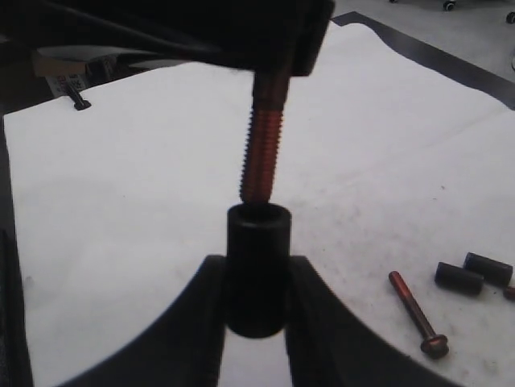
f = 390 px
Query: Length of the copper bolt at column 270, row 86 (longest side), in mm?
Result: ~35 mm
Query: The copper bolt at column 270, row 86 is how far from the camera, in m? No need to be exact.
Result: ~0.10 m
